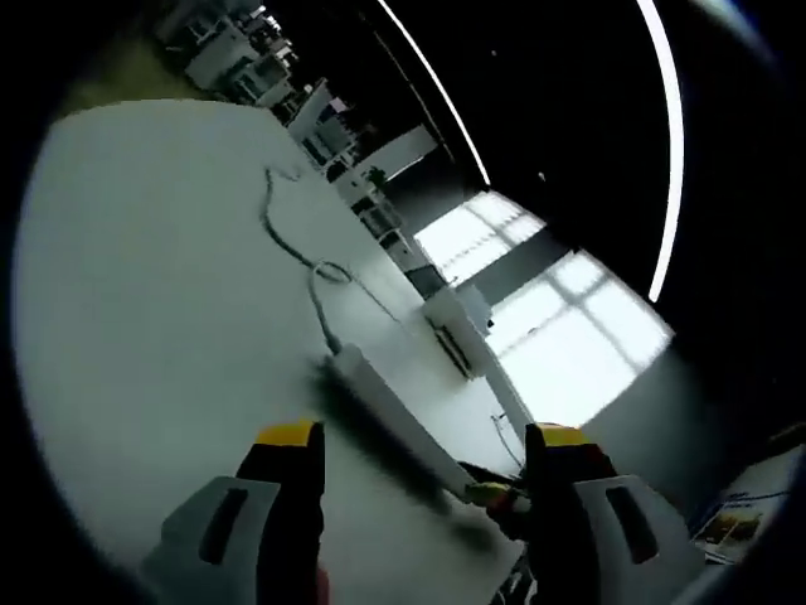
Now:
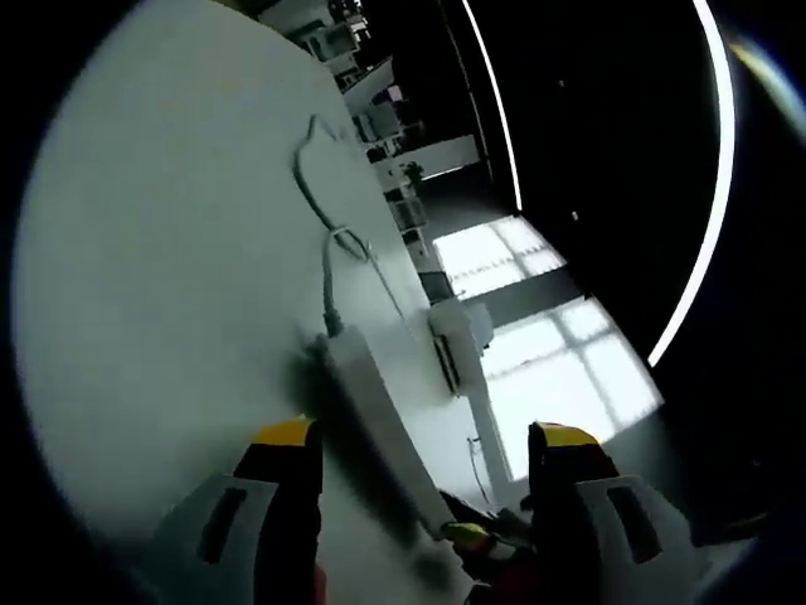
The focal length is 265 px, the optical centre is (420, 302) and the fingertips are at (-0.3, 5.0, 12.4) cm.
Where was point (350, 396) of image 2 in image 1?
[363, 399]
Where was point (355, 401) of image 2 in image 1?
[368, 403]
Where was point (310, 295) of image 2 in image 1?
[306, 325]
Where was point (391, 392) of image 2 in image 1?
[399, 388]
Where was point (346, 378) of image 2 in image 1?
[356, 386]
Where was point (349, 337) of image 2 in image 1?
[349, 353]
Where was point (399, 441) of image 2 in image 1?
[415, 431]
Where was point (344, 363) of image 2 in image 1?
[351, 375]
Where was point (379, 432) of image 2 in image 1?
[395, 425]
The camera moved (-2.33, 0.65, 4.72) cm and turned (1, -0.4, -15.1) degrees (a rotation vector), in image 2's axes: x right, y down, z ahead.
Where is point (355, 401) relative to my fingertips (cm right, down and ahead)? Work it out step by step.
Same point in image 1: (368, 403)
Lens distortion: too large to triangulate
Depth by eye ~ 15.8 cm
Right of the camera ~ -4.2 cm
Down from the camera ~ 6.3 cm
From the fingertips = (right, down, depth) - fingertips = (-4.2, 6.3, 15.8) - (-0.3, 5.0, 12.4) = (-3.9, 1.3, 3.4) cm
Between the fingers? no
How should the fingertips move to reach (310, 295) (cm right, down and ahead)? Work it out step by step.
Same point in image 1: (306, 325)
Lens distortion: small
Without the rotation = (306, 325) rotated by (-1, 0.4, 15.1) degrees = (305, 299)
Shift in x = 305 - 310 = -5 px, too small to triangulate
Depth by eye ~ 20.4 cm
Right of the camera ~ -9.1 cm
Down from the camera ~ -0.6 cm
From the fingertips = (right, down, depth) - fingertips = (-9.1, -0.6, 20.4) - (-0.3, 5.0, 12.4) = (-8.8, -5.6, 8.0) cm
Between the fingers? no
